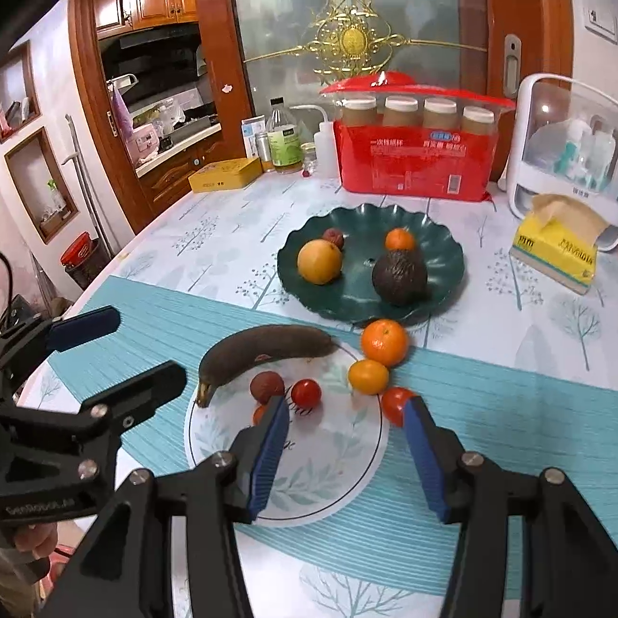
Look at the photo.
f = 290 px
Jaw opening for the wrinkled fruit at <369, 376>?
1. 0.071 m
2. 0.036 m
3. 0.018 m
2

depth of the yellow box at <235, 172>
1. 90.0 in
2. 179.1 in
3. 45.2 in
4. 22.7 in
4

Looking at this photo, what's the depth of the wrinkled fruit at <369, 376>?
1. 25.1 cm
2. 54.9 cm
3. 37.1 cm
1

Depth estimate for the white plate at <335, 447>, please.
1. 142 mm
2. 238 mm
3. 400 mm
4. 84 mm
2

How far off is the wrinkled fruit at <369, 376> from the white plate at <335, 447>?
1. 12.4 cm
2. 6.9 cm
2

